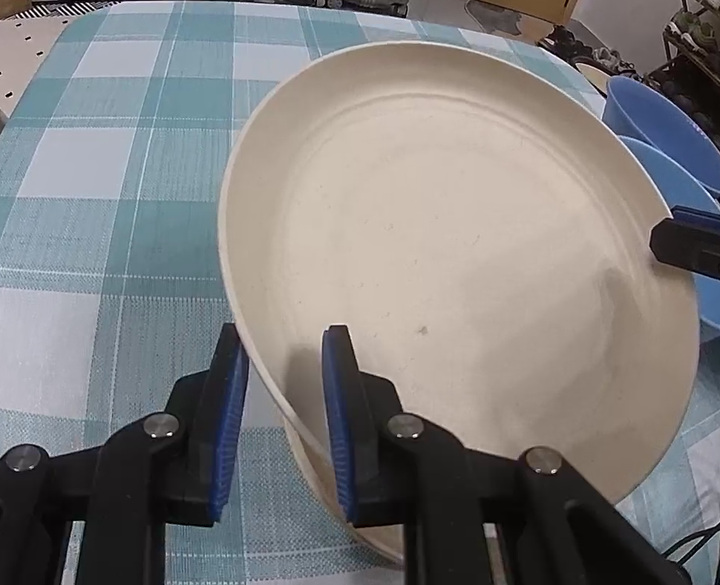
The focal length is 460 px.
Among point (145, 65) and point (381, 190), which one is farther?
point (145, 65)

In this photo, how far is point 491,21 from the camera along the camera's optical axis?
2120mm

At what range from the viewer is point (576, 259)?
211mm

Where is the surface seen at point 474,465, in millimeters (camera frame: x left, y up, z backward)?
(-22, -33, -80)

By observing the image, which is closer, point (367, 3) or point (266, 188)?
point (266, 188)

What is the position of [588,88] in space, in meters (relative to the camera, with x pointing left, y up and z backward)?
(-0.386, 0.306, -0.621)

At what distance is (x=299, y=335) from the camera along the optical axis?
6.19 inches

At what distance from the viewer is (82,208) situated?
0.278 m

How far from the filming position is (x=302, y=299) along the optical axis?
0.164 metres

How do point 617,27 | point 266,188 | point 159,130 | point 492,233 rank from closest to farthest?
point 266,188 → point 492,233 → point 159,130 → point 617,27

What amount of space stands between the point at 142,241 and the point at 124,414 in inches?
4.73

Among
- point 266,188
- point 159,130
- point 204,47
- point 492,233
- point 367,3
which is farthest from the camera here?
point 367,3

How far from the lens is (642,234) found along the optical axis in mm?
214

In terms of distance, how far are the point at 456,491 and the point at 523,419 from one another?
0.398 feet

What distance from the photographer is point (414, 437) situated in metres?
0.083

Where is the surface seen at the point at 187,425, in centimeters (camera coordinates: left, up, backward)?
(3.2, -2.6, -8.1)

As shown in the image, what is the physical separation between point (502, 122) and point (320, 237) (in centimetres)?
12.4

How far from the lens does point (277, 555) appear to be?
0.201 metres

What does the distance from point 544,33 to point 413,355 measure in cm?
278.1

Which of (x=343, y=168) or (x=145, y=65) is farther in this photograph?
(x=145, y=65)

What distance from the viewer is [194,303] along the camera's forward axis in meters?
0.265

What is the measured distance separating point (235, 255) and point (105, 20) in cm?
51.1

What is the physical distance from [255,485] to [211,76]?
374 mm
